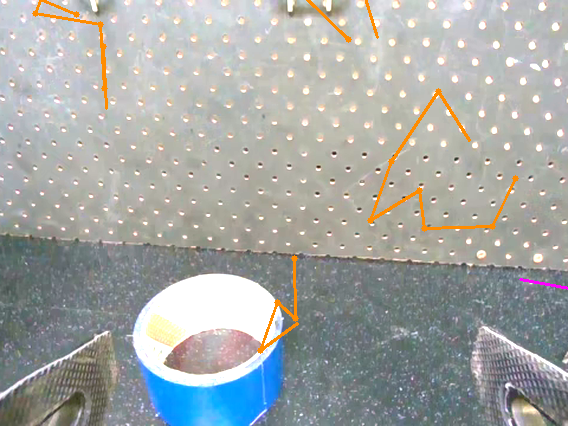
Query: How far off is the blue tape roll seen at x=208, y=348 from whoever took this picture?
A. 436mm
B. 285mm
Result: B
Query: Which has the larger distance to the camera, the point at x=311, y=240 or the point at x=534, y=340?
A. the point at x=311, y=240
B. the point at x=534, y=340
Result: A
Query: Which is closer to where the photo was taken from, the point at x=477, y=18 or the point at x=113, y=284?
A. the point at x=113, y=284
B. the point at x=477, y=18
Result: B
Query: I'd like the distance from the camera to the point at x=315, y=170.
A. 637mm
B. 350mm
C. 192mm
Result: B
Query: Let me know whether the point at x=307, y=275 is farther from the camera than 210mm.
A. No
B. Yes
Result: B
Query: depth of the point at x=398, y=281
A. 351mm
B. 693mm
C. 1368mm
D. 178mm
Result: A
